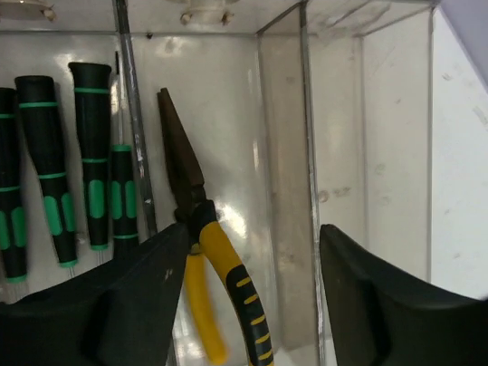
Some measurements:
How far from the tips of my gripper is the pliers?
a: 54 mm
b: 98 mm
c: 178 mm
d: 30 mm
a
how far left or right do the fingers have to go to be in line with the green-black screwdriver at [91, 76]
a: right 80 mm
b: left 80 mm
b
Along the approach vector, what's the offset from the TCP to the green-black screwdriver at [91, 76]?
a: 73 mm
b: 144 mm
a
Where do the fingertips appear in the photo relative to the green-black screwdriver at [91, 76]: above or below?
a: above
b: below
b
